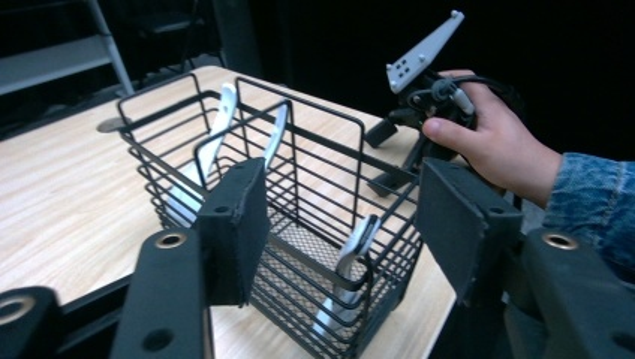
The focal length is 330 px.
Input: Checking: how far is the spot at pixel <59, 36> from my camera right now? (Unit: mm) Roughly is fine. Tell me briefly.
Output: Roughly 1821 mm from the viewpoint.
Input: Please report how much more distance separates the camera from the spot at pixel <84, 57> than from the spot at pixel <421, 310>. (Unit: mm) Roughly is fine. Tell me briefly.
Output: 1526 mm farther.
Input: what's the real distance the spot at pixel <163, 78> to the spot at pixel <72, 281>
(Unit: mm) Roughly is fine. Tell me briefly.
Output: It's about 2298 mm.
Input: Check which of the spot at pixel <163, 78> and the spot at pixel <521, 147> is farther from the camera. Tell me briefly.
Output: It's the spot at pixel <163, 78>.
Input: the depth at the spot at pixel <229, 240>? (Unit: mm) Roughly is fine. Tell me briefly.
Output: Maybe 75 mm.
